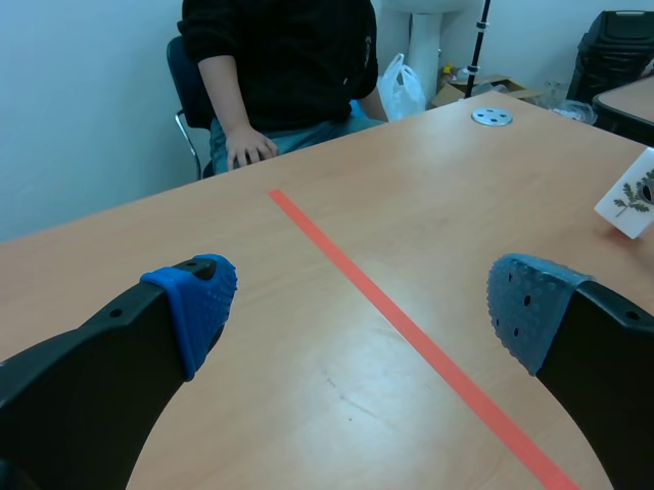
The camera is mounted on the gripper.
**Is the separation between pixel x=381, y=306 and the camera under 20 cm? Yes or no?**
No.

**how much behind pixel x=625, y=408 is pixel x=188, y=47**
Approx. 72.4 cm.

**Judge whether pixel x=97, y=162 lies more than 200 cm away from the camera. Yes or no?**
No.

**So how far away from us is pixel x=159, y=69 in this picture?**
Approx. 91.7 cm.

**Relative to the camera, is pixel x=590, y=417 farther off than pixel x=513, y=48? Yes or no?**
No.

